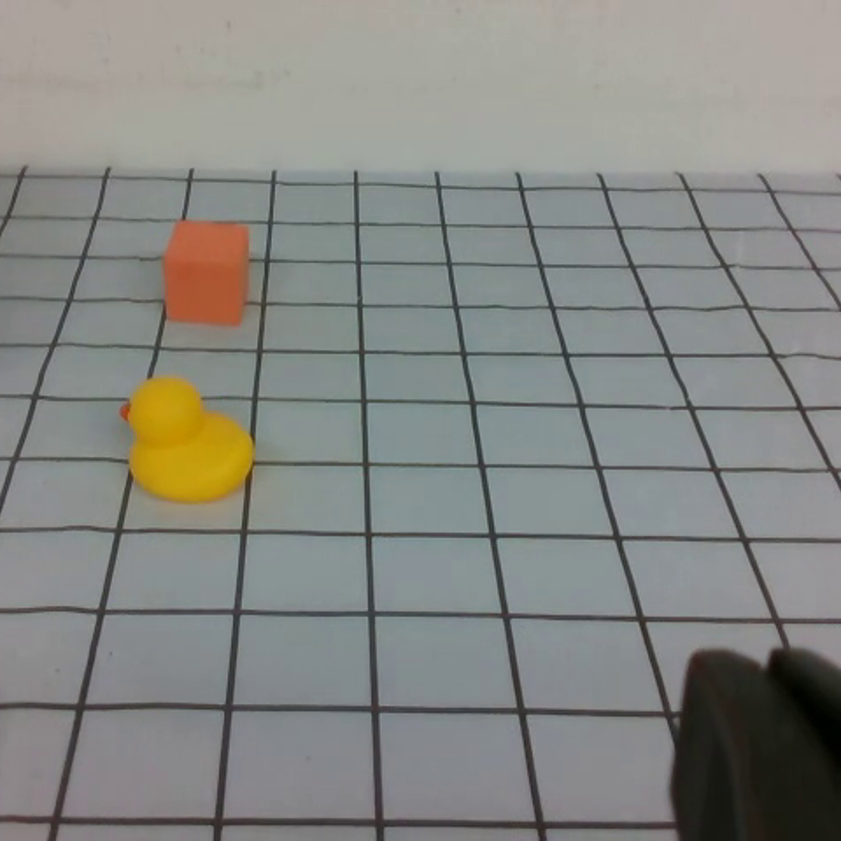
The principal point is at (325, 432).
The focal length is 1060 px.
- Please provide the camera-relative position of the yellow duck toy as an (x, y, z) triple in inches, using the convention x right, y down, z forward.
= (-2.1, 0.3, 16.1)
